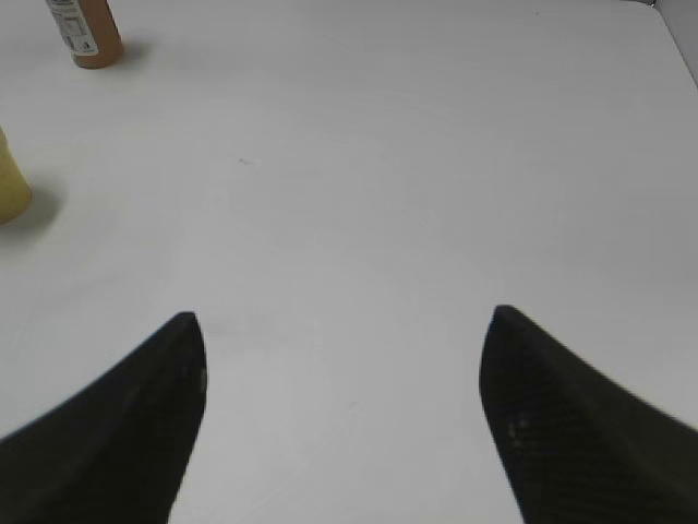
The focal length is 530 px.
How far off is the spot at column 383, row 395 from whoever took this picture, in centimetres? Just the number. 32.7
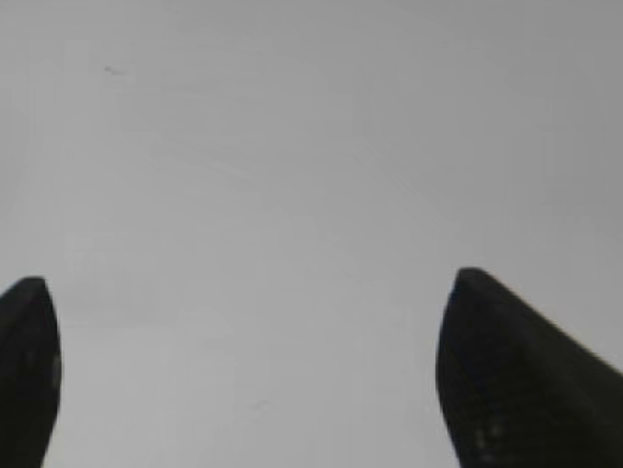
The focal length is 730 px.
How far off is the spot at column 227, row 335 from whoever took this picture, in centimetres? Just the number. 34.6
